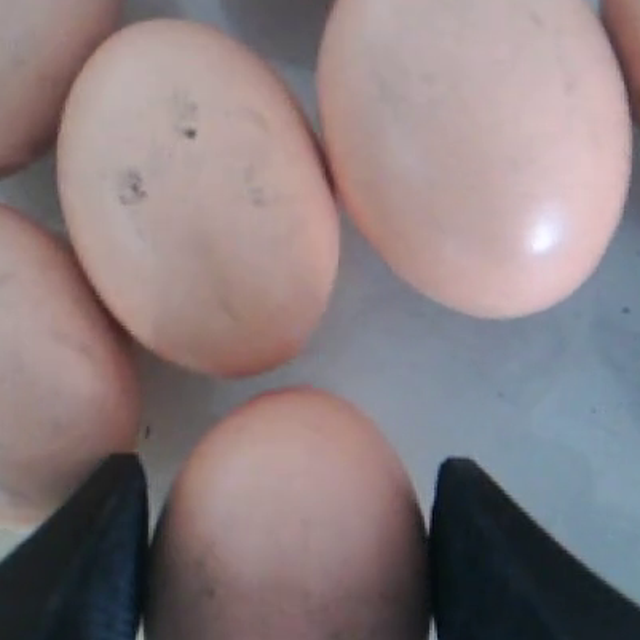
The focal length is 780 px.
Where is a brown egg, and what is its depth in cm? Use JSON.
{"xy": [288, 608], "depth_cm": 9.8}
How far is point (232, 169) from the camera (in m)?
0.111
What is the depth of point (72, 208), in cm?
11.8
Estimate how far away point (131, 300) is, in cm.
11.7
